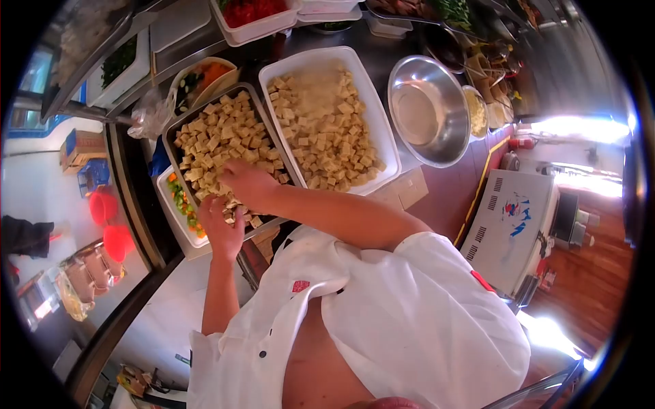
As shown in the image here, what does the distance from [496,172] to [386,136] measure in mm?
2318

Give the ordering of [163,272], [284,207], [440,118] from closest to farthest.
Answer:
[284,207], [163,272], [440,118]

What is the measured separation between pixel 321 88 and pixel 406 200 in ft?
4.70

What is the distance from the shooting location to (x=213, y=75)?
0.51 m

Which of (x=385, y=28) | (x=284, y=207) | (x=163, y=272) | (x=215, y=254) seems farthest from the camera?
(x=385, y=28)

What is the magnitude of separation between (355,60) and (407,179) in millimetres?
1355

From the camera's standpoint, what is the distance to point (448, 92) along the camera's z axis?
2.001 feet

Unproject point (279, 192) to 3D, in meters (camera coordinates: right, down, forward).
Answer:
(-0.074, -0.004, 0.375)

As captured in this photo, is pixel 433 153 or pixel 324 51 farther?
pixel 433 153

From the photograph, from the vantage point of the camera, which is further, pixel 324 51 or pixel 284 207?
pixel 324 51

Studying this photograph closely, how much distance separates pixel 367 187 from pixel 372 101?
0.765ft

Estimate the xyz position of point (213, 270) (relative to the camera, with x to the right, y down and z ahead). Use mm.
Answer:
(-243, 171, 412)

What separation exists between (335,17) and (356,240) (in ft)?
1.68

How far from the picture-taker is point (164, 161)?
1.734 feet

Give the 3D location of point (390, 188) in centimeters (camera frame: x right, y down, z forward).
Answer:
(57.0, -5.1, 163.2)

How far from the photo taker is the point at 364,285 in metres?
0.24

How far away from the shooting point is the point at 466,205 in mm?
1988

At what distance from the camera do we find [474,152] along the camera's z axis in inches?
76.17

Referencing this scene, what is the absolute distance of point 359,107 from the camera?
0.53 metres

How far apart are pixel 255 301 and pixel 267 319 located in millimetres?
55

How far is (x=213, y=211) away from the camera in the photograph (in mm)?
433

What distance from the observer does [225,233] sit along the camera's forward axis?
41.7 centimetres

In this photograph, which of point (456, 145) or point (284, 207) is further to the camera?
point (456, 145)
